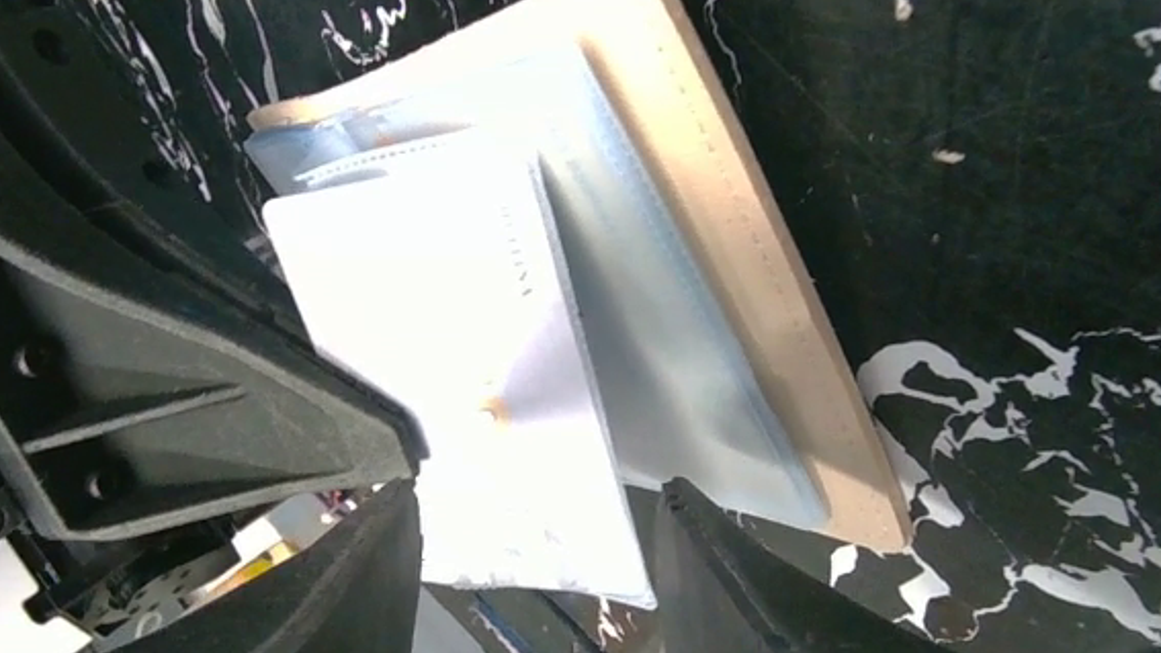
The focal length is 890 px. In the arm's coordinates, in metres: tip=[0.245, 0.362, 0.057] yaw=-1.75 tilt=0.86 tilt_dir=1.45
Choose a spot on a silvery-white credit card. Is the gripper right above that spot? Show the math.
Silvery-white credit card: at (486, 357)
Going straight down, the gripper lands at: (590, 446)
Gap right in the picture: about -0.021 m
Gap up in the picture: about 0.009 m
Picture right, in the arm's axes = (cos(yaw), sin(yaw)) = (cos(-1.75), sin(-1.75)) = (-0.178, -0.984)
Picture up, in the arm's axes = (-sin(yaw), cos(yaw)) = (0.984, -0.178)
Move = gap right * picture right + gap up * picture up = -0.021 * (-0.178, -0.984) + 0.009 * (0.984, -0.178) = (0.013, 0.019) m
Goal = tip + move = (0.245, 0.362) + (0.013, 0.019) = (0.258, 0.381) m
Distance to move = sqrt(0.013^2 + 0.019^2) = 0.023 m
Lined up (within 0.02 m)? 0.023 >= 0.02, so no
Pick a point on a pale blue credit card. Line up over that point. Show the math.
Pale blue credit card: at (670, 336)
Going straight down, the gripper lands at: (590, 446)
Gap right in the picture: about 0.001 m
Gap up in the picture: about 0.017 m
Picture right, in the arm's axes = (cos(yaw), sin(yaw)) = (cos(-1.75), sin(-1.75)) = (-0.178, -0.984)
Picture up, in the arm's axes = (-sin(yaw), cos(yaw)) = (0.984, -0.178)
Move = gap right * picture right + gap up * picture up = 0.001 * (-0.178, -0.984) + 0.017 * (0.984, -0.178) = (0.017, -0.004) m
Goal = tip + move = (0.245, 0.362) + (0.017, -0.004) = (0.262, 0.358) m
Distance to move = sqrt(0.017^2 + (-0.004)^2) = 0.017 m
Lined up to begin with (within 0.02 m)? 0.017 < 0.02, so yes
